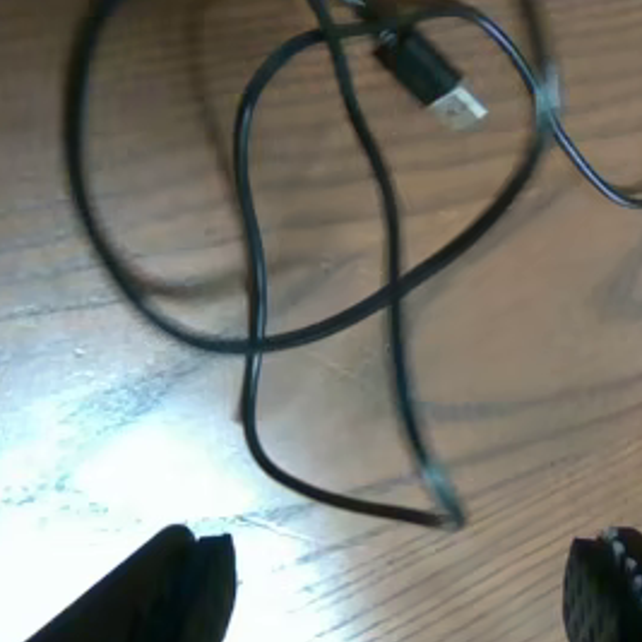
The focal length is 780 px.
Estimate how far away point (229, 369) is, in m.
0.220
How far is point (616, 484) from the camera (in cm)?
29.4
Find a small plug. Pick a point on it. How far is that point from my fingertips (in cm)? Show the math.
Where the fingertips would meet: at (394, 573), depth ≈ 9.5 cm
Small plug: at (409, 56), depth ≈ 23.0 cm
Forward = object depth − fingertip depth = 23.0 − 9.5 = 13.5 cm
Right of the fingertips ≈ 0.3 cm
Down from the fingertips ≈ -10.5 cm
Distance = √(forward² + right² + down²) = √(13.5² + 0.3² + (-10.5)²) = 17.1 cm
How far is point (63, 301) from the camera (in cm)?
19.7
